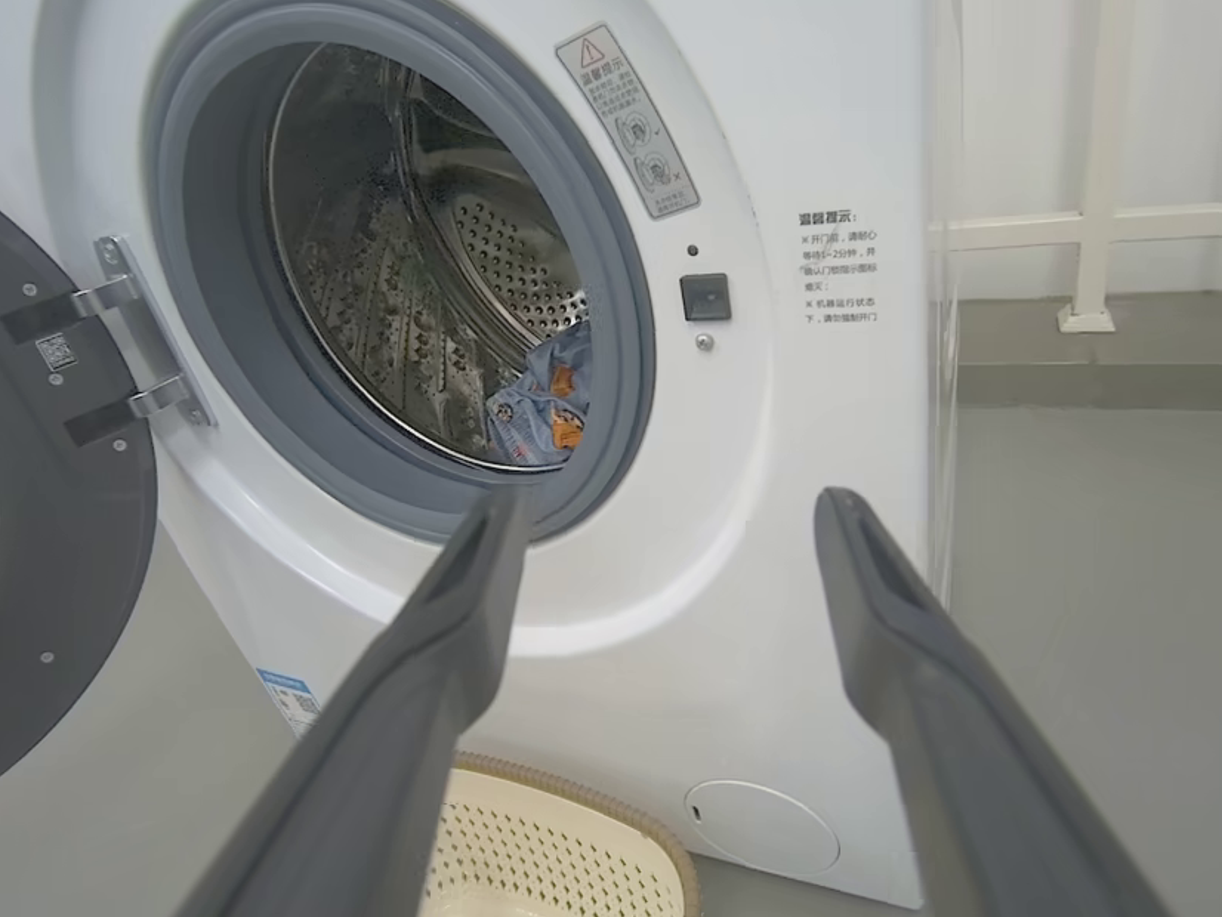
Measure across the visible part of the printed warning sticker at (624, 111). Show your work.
Real size ≈ 8.0 cm
Edges: (580, 35), (682, 210)
Apparent size = √((682 − 580)² + (210 − 35)²) = 203 px
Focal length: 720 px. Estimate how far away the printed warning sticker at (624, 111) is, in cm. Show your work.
Depth = focal length × real size / apparent size = 720 × 8.0 / 203 = 28.4 cm
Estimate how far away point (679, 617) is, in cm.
40.0
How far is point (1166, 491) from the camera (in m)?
0.807
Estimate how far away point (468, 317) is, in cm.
73.1
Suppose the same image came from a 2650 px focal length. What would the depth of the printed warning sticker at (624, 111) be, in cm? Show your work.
Depth = focal length × real size / apparent size = 2650 × 8.0 / 203 = 104.4 cm
